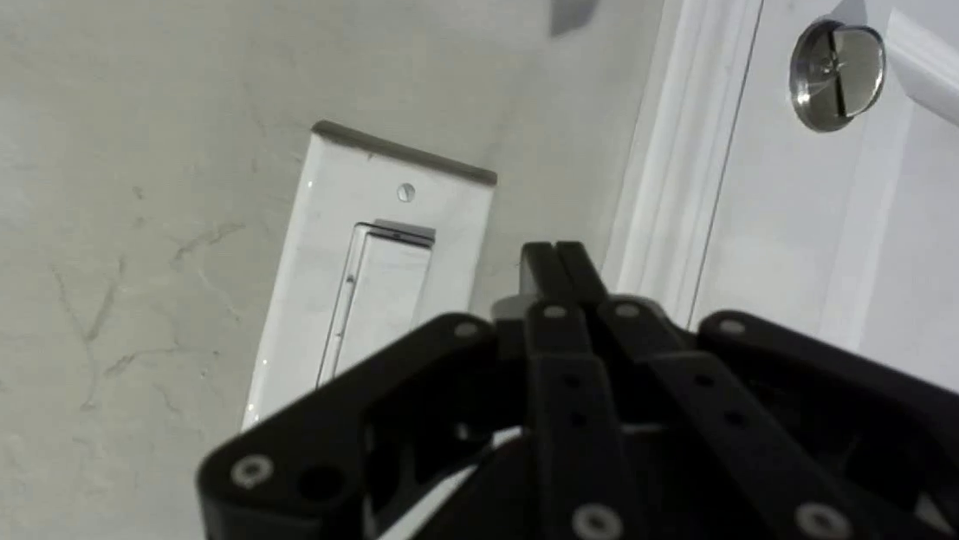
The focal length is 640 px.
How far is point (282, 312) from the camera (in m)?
0.234
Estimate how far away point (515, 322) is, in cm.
13.3
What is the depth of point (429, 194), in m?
0.256
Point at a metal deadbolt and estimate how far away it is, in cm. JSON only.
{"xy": [836, 76], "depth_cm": 36.2}
